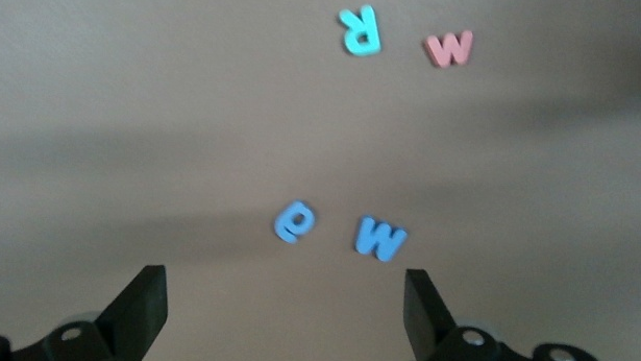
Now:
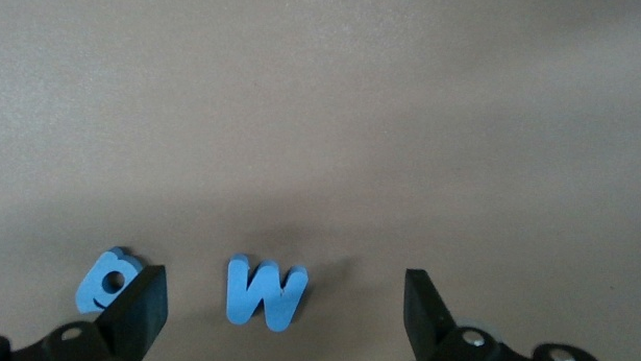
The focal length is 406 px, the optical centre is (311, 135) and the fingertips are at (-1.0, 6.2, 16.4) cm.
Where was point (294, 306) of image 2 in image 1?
[395, 249]
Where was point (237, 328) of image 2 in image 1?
[360, 255]
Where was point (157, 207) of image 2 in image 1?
[330, 180]
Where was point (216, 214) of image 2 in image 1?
[361, 190]
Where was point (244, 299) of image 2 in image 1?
[367, 240]
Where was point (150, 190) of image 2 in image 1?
[328, 170]
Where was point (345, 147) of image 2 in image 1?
[443, 164]
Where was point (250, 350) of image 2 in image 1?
[364, 268]
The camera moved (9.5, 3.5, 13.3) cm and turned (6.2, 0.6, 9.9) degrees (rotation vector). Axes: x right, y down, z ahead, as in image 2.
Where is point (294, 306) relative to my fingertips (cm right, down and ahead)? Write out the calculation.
Same point in image 1: (395, 249)
Lens distortion: small
Corrected for the turn = (395, 249) rotated by (-6.2, -0.6, -9.9) degrees = (416, 281)
Disparity in x = 416 − 294 = 122 px
Pixels from centre = 416 − 311 = 105 px
Depth = (focal length × move right − pixels from centre × move ahead) / disparity = (406 × 9.5 − 105 × 13.3) / 122 = (3857 − 1396.5) / 122 = 2460.5 / 122 = 20.2 cm
Right of the camera = (x − centre x) × depth / focal length = (294 − 311) × 20.2 / 406 = -0.8 cm
Down from the camera = (y − centre y) × depth / focal length = (306 − 135) × 20.2 / 406 = 8.5 cm
From the fingertips = (right, down, depth) − fingertips = (-0.8, 8.5, 20.2) − (-1.0, 6.2, 16.4) = (0.2, 2.3, 3.8) cm
Between the fingers? no
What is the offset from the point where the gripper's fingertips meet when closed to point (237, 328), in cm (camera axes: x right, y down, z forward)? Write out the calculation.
Same point in image 1: (360, 255)
Lens distortion: small
Corrected for the turn = (360, 255) rotated by (-6.2, -0.6, -9.9) degrees = (382, 294)
Disparity in x = 382 − 237 = 145 px
Pixels from centre = 382 − 311 = 71 px
Depth = (focal length × move right − pixels from centre × move ahead) / disparity = (406 × 9.5 − 71 × 13.3) / 145 = (3857 − 944.3) / 145 = 2912.7 / 145 = 20.1 cm
Right of the camera = (x − centre x) × depth / focal length = (237 − 311) × 20.1 / 406 = -3.7 cm
Down from the camera = (y − centre y) × depth / focal length = (328 − 135) × 20.1 / 406 = 9.6 cm
From the fingertips = (right, down, depth) − fingertips = (-3.7, 9.6, 20.1) − (-1.0, 6.2, 16.4) = (-2.7, 3.4, 3.7) cm
Between the fingers? no
